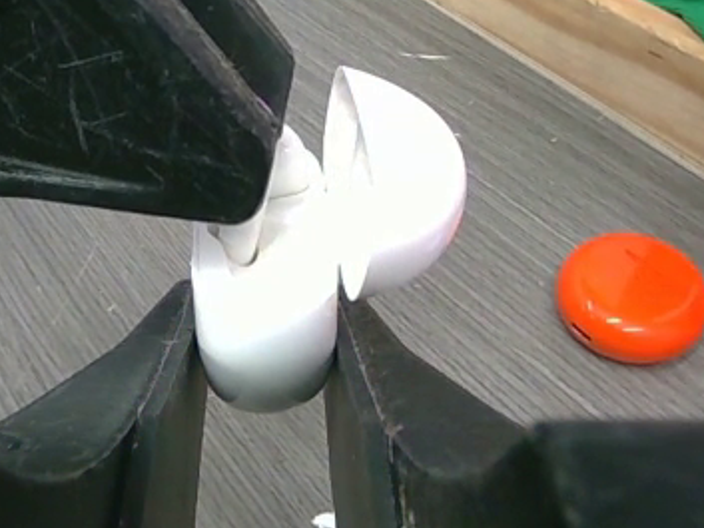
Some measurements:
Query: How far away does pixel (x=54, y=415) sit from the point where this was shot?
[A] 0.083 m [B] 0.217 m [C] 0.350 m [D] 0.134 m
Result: [A]
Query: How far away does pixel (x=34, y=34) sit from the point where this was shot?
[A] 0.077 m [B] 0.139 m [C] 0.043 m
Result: [A]
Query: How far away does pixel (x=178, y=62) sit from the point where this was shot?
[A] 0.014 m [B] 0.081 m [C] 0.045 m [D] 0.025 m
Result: [B]
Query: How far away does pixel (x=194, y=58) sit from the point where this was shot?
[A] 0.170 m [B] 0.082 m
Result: [B]
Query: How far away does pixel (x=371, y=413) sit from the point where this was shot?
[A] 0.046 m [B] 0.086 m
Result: [B]
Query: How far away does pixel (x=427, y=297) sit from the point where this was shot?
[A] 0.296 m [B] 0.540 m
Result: [A]
